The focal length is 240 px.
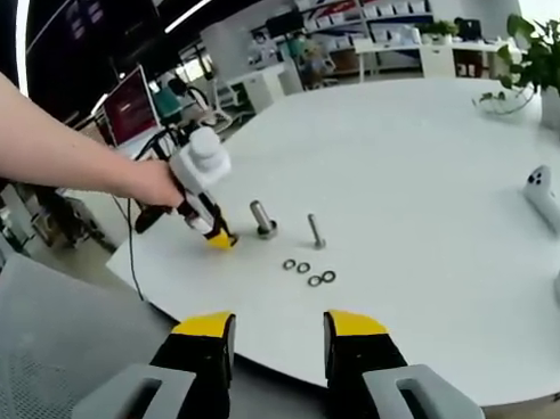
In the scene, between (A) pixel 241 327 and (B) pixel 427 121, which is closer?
(A) pixel 241 327

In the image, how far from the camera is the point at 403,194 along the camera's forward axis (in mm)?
375

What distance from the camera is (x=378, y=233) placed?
0.33 m

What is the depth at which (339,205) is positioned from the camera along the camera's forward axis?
16.15 inches

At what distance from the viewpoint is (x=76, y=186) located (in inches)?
8.85

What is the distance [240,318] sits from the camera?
0.986 ft

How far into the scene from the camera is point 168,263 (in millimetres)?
447

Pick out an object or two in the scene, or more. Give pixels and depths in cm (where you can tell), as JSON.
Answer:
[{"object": "potted plant", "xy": [553, 65]}, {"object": "mesh chair", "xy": [57, 333]}, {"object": "stud", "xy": [262, 218], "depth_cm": 38.5}]

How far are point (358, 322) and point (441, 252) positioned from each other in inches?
9.95

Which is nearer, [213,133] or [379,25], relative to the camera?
[213,133]

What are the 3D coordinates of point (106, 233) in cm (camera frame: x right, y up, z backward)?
(-160.5, -23.4, -181.8)

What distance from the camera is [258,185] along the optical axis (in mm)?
561

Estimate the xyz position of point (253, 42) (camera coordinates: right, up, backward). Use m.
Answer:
(-0.584, 3.990, -4.748)

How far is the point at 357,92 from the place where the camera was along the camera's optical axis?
906 millimetres

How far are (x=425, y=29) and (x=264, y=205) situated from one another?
3.43m

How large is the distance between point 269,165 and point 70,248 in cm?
428.2

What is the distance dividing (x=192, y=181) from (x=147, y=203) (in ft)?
0.24

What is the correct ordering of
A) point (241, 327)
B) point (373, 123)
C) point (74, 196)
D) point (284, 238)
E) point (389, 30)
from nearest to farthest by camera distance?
point (241, 327) < point (284, 238) < point (373, 123) < point (74, 196) < point (389, 30)
